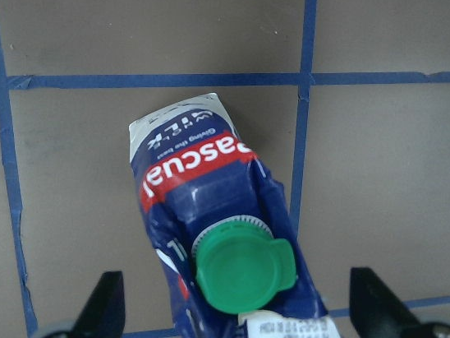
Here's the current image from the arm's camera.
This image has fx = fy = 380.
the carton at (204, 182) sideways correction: Left 1.3cm.
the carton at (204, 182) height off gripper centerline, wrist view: Up 4.5cm.
